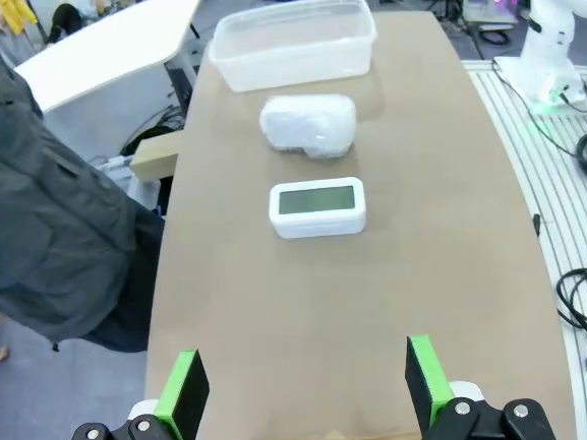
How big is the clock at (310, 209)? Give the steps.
Physical size ≈ 13.3 cm
Opposite edges: (270, 213), (364, 204)
Apparent size = √((364 - 270)² + (213 - 204)²) = 94 px
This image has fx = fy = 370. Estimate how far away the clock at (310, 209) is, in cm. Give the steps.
Depth = focal length × physical size / apparent size = 370 × 13.3 / 94 = 52.4 cm
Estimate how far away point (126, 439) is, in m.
0.089
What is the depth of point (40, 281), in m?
0.527
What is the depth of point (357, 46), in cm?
60.8
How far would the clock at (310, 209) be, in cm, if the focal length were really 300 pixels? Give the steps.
Depth = focal length × physical size / apparent size = 300 × 13.3 / 94 = 42.4 cm
